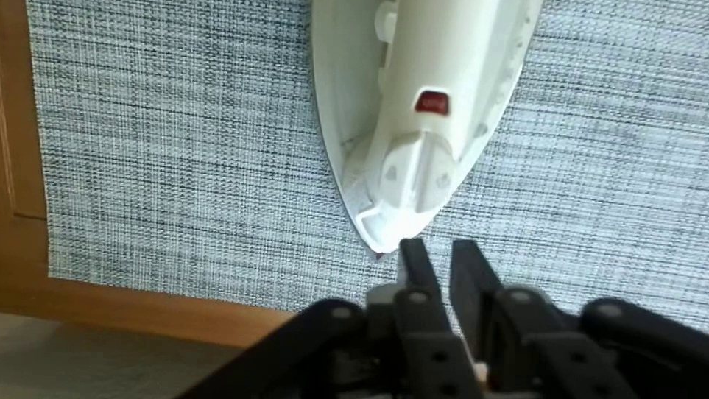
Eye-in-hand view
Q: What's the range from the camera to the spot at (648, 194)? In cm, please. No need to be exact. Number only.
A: 33
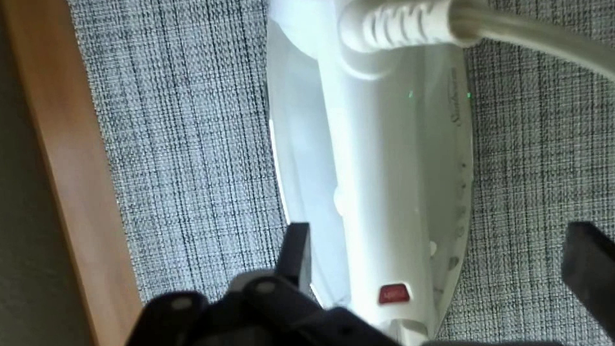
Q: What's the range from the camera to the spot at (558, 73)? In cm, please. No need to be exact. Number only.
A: 27
